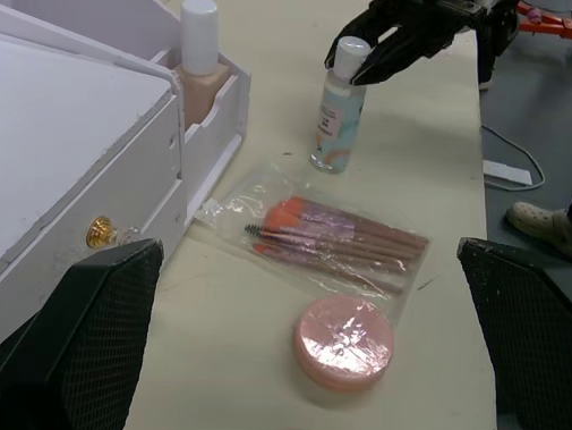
Not the pixel distance, the real one: how far is point (109, 372) from point (564, 332) in millimeters? Answer in a sentence.
Measured point to point, point (109, 372) and point (564, 332) are 71 mm apart.
Not the pixel distance, the real one: how far is point (395, 158) from point (522, 343) in millimeters? Answer in a sentence.
Measured point to point, point (395, 158) and point (522, 343) are 312 mm apart.
Not the pixel distance, the real one: how far is point (569, 269) from point (80, 283) in millimeters? Answer in a sentence.
Measured point to point, point (569, 269) and point (80, 283) are 80 mm apart.
Less than 100 mm from the camera: is that where point (522, 343) is? Reply YES or NO.
YES
Range to point (109, 372) in millimeters? Answer in a sentence.
The photo places point (109, 372) at a depth of 71 mm.
Which sits in front relative to the camera, point (569, 269) or point (395, 158)? Answer in a sentence.
Depth-wise, of point (569, 269) and point (395, 158), the nearer is point (569, 269).
Along the viewing direction, how far away is point (80, 283) in millimeters? Answer in a sentence.
Relative to the camera, point (80, 283) sits at a depth of 71 mm.
